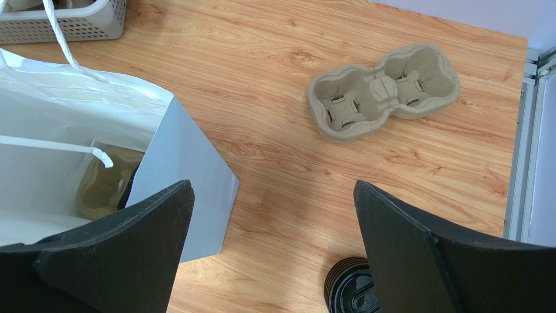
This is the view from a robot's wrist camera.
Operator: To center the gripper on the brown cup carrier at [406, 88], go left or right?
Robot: Right
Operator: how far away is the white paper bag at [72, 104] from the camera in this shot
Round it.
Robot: 0.25 m
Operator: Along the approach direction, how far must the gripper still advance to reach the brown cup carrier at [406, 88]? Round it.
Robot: 0.28 m
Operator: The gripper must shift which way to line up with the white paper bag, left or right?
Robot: Left
